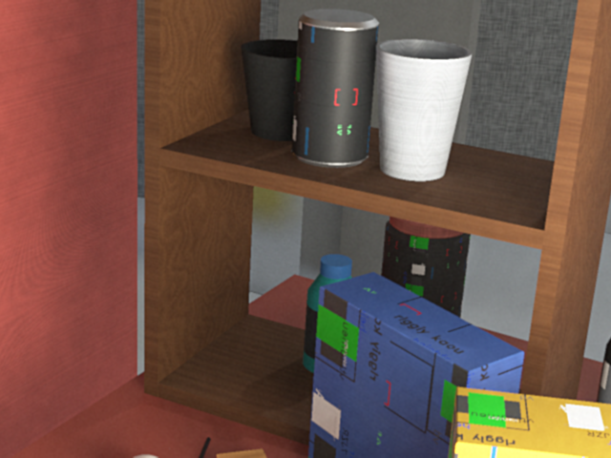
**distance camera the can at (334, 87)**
The can at (334, 87) sits about 893 mm away.

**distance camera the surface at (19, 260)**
The surface at (19, 260) sits about 1252 mm away.

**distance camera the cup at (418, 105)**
The cup at (418, 105) sits about 872 mm away.

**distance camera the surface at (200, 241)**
The surface at (200, 241) sits about 1047 mm away.

